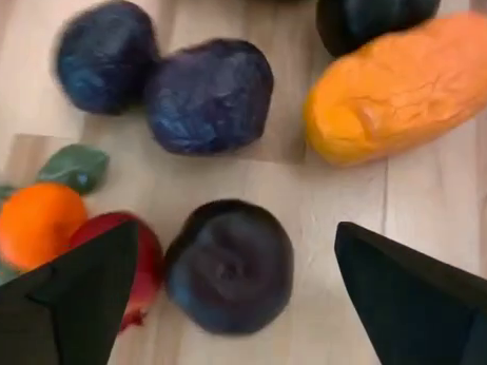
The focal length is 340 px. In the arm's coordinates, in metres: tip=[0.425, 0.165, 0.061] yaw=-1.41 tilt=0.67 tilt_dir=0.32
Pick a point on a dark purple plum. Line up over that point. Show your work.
Dark purple plum: pixel (230, 265)
Where the gripper would land: (240, 242)
Offset right in the image: about -0.004 m
Offset up in the image: about -0.008 m
Image right, in the arm's axes = (cos(yaw), sin(yaw)) = (cos(-1.41), sin(-1.41)) = (0.160, -0.987)
Image up, in the arm's axes = (-sin(yaw), cos(yaw)) = (0.987, 0.160)
Move = offset right * image right + offset up * image up = -0.004 * (0.160, -0.987) + (-0.008) * (0.987, 0.160) = (-0.009, 0.003) m
Goal = tip + move = (0.425, 0.165) + (-0.009, 0.003) = (0.416, 0.168) m
Length of the move = sqrt((-0.009)^2 + 0.003^2) = 0.009 m
Lined up already (within 0.02 m)? 0.009 < 0.02, so yes
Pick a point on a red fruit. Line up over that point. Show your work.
Red fruit: pixel (148, 264)
Where the gripper would land: (240, 242)
Offset right in the image: about -0.041 m
Offset up in the image: about -0.008 m
Image right, in the arm's axes = (cos(yaw), sin(yaw)) = (cos(-1.41), sin(-1.41)) = (0.160, -0.987)
Image up, in the arm's axes = (-sin(yaw), cos(yaw)) = (0.987, 0.160)
Move = offset right * image right + offset up * image up = -0.041 * (0.160, -0.987) + (-0.008) * (0.987, 0.160) = (-0.014, 0.039) m
Goal = tip + move = (0.425, 0.165) + (-0.014, 0.039) = (0.411, 0.204) m
Length of the move = sqrt((-0.014)^2 + 0.039^2) = 0.041 m
Lined up already (within 0.02 m)? 0.041 >= 0.02, so no
